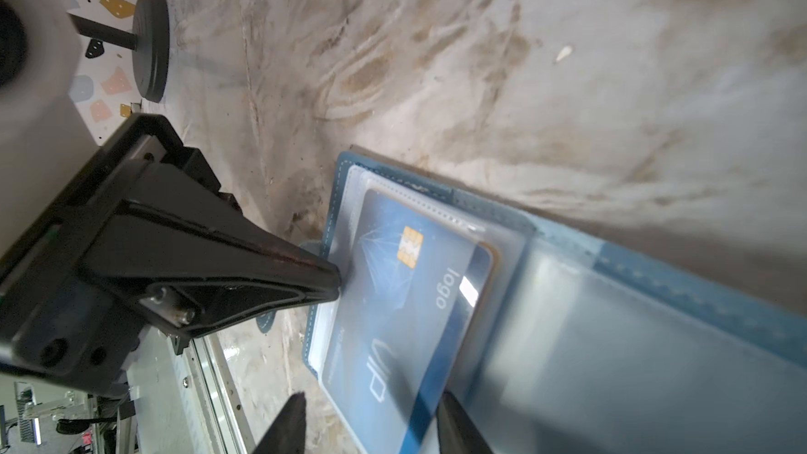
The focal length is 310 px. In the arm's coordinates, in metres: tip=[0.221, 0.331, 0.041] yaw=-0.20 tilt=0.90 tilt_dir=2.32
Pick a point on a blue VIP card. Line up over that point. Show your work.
Blue VIP card: at (419, 270)
Spot straight below the gripper: (402, 394)
Offset right in the picture: about 0.006 m
Offset up in the picture: about 0.041 m
Picture right, in the arm's axes = (cos(yaw), sin(yaw)) = (cos(-0.20), sin(-0.20)) = (0.980, -0.199)
Picture up, in the arm's axes = (-sin(yaw), cos(yaw)) = (0.199, 0.980)
Move = offset right * picture right + offset up * picture up = 0.006 * (0.980, -0.199) + 0.041 * (0.199, 0.980) = (0.014, 0.039) m
Goal = tip + move = (0.221, 0.331) + (0.014, 0.039) = (0.235, 0.370) m
Distance to move = sqrt(0.014^2 + 0.039^2) = 0.041 m
Already lined up (within 0.02 m)? 0.041 >= 0.02, so no
